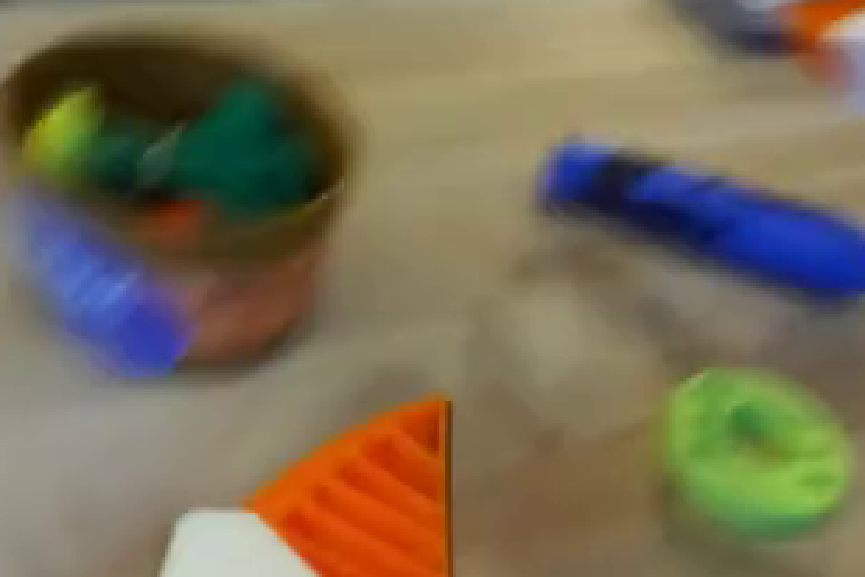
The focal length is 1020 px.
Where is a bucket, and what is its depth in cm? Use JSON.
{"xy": [160, 303], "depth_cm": 39.8}
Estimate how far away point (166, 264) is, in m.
0.38
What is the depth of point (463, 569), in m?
0.41
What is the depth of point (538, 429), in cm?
47.6
